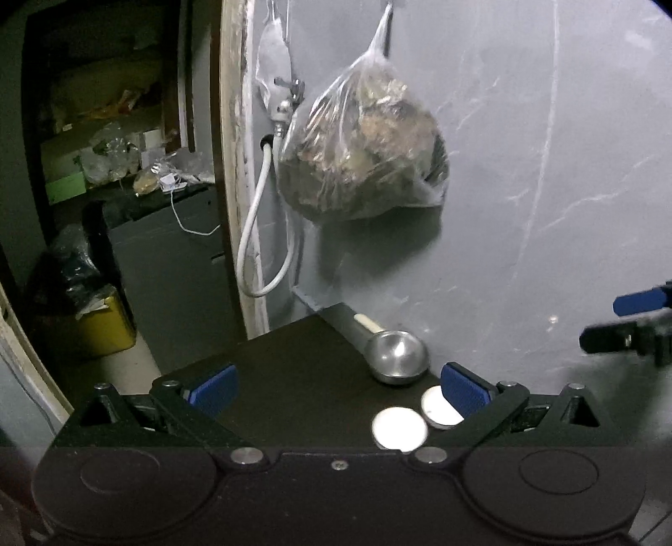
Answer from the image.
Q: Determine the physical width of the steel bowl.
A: Roughly 12.3 cm.
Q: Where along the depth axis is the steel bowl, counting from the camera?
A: Roughly 58.7 cm.
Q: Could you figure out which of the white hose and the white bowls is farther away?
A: The white hose.
